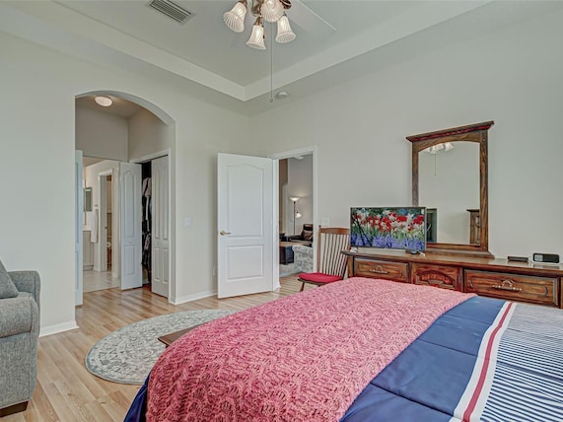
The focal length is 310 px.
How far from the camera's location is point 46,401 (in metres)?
1.97

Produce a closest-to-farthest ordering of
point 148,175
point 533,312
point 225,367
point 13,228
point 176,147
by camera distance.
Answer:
point 225,367 → point 533,312 → point 13,228 → point 176,147 → point 148,175

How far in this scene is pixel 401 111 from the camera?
10.8 feet

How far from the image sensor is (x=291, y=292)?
4599mm

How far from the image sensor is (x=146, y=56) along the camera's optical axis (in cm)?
332

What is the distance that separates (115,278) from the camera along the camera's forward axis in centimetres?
558

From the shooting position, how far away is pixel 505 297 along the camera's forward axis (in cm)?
219

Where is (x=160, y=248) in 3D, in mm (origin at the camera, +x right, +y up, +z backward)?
(-1799, -566, -4641)

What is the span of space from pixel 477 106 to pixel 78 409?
385cm

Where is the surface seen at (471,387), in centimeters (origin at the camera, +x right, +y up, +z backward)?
(49, -45, -77)

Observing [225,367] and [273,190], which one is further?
[273,190]

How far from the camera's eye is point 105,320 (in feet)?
11.3

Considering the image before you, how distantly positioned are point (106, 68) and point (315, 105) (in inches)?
97.4

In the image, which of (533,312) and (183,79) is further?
(183,79)

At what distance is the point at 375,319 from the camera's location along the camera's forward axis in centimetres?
122

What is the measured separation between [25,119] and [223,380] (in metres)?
3.30

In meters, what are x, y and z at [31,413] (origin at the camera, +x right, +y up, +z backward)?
(-1.48, -1.20, -1.87)

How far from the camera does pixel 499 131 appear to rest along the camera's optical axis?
2.68 m

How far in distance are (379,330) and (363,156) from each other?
9.17ft

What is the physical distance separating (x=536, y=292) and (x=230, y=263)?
3.34 metres

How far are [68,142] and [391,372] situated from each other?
3.59 metres

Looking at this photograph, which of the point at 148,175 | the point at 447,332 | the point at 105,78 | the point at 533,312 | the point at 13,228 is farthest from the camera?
the point at 148,175

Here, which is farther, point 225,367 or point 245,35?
point 245,35
